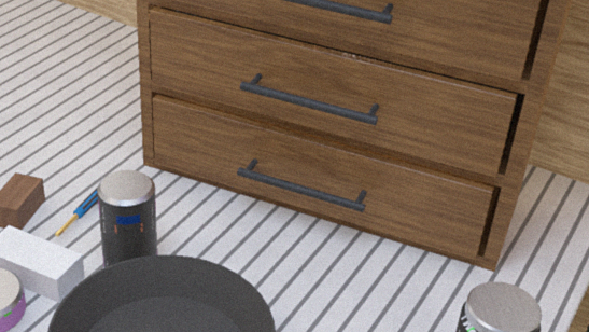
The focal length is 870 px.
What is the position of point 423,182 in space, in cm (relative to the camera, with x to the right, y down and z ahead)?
(15.4, 2.0, 105.3)

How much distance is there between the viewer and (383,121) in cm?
102.7

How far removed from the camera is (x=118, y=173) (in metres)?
1.011

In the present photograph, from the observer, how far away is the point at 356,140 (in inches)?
42.18

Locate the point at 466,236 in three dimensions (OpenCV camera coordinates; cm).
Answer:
(20.9, 8.6, 107.1)

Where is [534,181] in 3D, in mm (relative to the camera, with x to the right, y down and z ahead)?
(342, 22, 1261)

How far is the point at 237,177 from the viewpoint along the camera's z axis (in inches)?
45.69

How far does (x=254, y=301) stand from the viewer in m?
0.975

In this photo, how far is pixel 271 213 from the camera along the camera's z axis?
116.2 centimetres

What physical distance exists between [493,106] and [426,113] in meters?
0.076

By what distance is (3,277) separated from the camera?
0.982 metres

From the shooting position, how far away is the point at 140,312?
0.994 metres

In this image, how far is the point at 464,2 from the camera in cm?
91.3

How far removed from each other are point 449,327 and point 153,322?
34.0 centimetres
